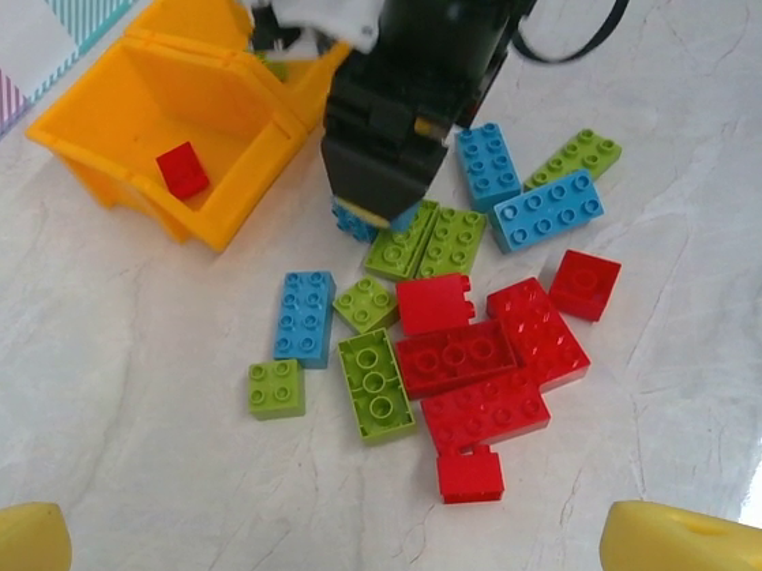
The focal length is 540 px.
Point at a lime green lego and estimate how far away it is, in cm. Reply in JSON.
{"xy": [382, 408], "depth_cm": 31.6}
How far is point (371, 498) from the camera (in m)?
0.306
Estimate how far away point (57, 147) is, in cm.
39.2
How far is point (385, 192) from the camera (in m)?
0.278
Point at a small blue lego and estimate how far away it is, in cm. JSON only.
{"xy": [308, 292], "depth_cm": 35.6}
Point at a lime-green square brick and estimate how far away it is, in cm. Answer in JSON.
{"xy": [276, 382], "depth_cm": 33.1}
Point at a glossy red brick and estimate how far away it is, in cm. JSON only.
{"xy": [585, 280], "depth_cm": 31.2}
